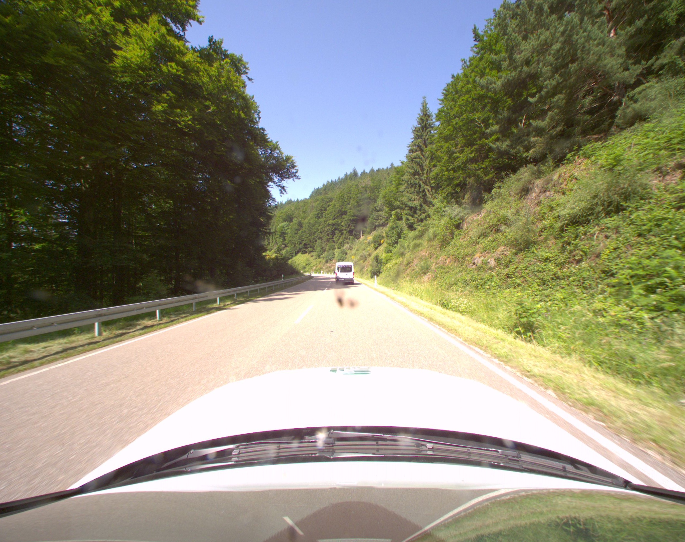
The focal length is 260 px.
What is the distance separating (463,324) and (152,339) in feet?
26.2

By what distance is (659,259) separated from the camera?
19.0 ft

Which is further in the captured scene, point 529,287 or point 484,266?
point 484,266

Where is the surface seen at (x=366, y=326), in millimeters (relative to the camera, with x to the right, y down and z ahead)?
(530, 1554, 7099)

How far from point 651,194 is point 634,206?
0.48m

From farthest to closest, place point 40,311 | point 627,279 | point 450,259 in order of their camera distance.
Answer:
point 450,259 → point 40,311 → point 627,279

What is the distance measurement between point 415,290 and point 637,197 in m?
10.1

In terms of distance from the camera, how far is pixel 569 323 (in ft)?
16.9

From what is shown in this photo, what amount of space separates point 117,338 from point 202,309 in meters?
4.78

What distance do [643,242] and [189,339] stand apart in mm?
12424

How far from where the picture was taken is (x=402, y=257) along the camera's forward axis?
3264 cm

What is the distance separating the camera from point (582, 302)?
272 inches

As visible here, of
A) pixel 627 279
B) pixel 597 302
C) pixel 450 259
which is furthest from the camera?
pixel 450 259

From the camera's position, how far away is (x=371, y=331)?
21.2ft

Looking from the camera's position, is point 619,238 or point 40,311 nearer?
point 619,238

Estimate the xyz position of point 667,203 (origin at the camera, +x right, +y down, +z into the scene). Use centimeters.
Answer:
(911, -185, 730)

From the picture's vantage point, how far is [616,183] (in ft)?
28.1

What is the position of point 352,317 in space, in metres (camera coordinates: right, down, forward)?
(0.17, 1.56, 8.41)

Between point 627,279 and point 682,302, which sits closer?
point 682,302

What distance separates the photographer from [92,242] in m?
14.6

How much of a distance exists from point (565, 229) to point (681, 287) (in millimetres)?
5948

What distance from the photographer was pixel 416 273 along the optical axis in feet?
78.8

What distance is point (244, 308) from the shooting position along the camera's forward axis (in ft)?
36.7
